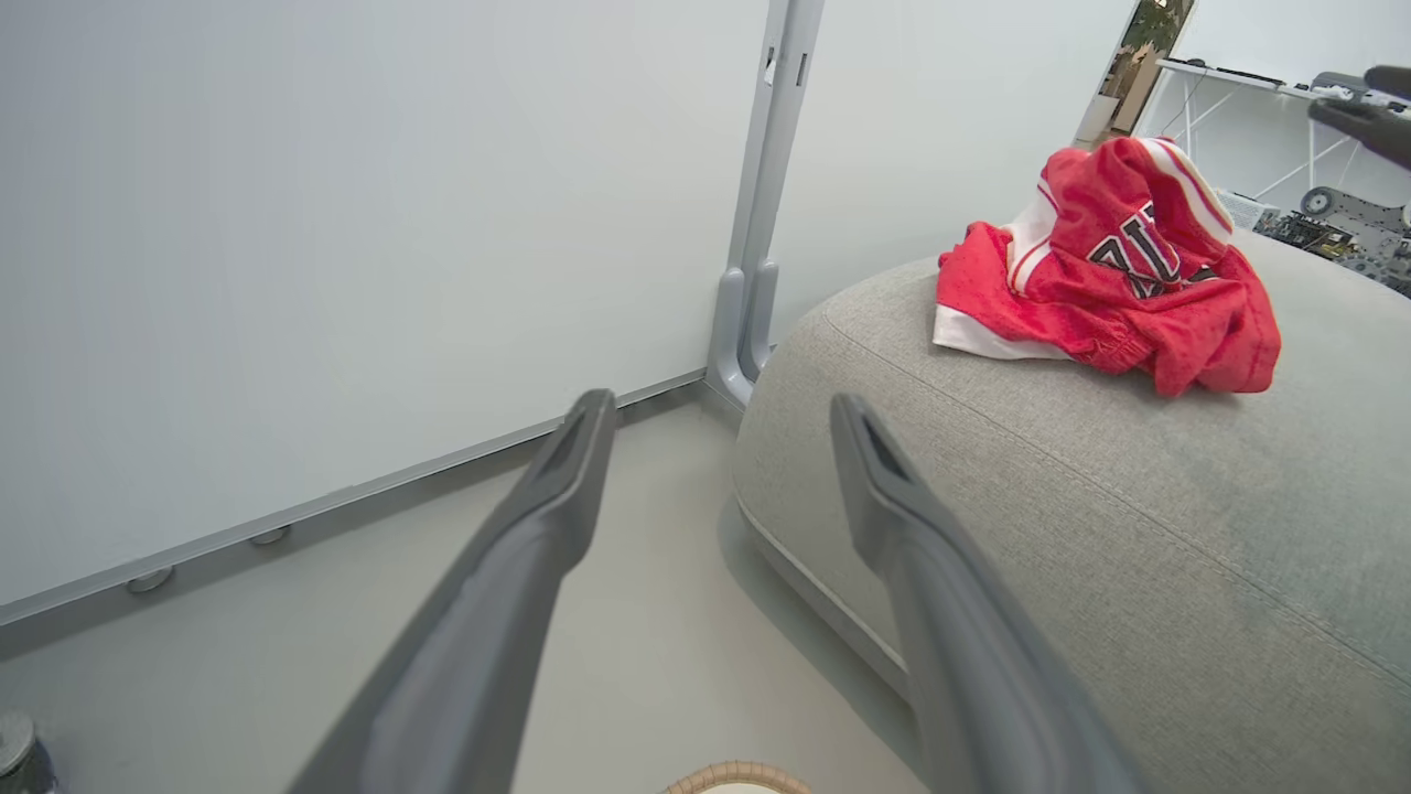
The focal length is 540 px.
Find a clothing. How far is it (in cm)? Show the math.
Pixel: (1102, 298)
Edge pixels: (1095, 368), (1145, 139)
Size in the image = √((1145 - 1095)² + (368 - 139)²) = 234 px
Real size ≈ 14.9 cm
Distance = focal length × real size / size in the image = 540 × 14.9 / 234 = 34.4 cm
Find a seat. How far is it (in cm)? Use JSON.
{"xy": [1102, 529], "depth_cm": 31.3}
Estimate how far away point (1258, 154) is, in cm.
261.2
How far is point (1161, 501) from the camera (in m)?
0.31
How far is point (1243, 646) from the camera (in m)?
0.27
